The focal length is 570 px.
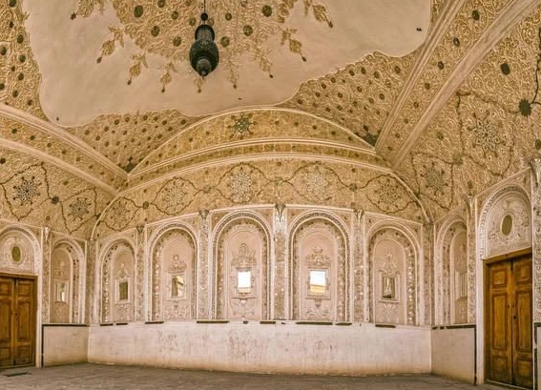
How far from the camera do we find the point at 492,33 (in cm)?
697

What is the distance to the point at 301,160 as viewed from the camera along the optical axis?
12.2m

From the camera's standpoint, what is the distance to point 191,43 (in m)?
10.0

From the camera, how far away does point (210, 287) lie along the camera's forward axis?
12.1 metres

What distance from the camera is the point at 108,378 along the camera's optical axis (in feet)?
33.3

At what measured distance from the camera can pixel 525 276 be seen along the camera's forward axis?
8.45 meters

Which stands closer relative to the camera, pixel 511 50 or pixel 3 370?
pixel 511 50

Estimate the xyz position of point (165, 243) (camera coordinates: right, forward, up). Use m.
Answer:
(-2.43, 13.07, -1.13)

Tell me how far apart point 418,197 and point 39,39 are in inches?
312

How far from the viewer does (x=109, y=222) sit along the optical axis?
45.6 feet

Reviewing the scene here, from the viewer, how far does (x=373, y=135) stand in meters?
11.8

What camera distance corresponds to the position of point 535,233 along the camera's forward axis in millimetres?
7840

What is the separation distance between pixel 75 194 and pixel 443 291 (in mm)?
8331

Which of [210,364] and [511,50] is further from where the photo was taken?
[210,364]

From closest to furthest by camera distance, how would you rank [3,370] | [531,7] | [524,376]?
[531,7] → [524,376] → [3,370]

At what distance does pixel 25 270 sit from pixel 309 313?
20.4 feet

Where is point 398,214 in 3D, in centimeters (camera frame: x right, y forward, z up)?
(272, 1207, -41)

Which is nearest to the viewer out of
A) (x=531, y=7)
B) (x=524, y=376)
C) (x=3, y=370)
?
(x=531, y=7)

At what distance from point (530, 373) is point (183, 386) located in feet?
17.1

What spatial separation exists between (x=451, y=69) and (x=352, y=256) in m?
4.73

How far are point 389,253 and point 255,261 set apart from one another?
2.86 meters

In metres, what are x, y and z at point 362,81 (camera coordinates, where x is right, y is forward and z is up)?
(1.66, 10.25, 2.05)
